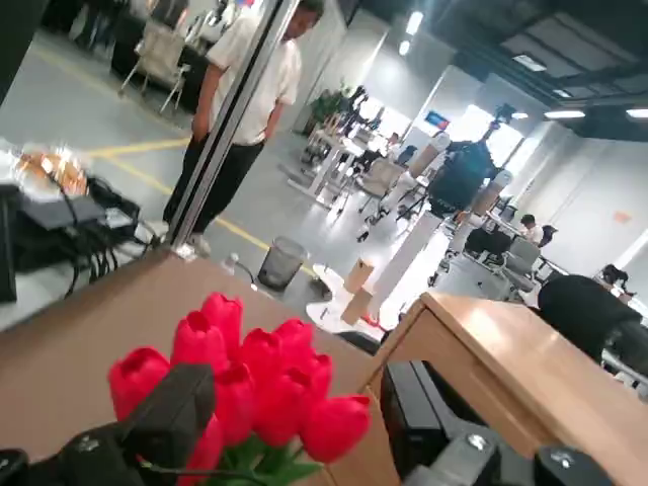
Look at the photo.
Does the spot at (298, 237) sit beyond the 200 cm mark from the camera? yes
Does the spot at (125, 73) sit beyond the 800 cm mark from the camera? no
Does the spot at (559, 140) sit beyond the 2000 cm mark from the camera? no
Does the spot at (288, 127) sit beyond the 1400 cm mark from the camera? no
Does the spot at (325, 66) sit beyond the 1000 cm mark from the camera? no
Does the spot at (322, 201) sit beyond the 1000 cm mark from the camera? no
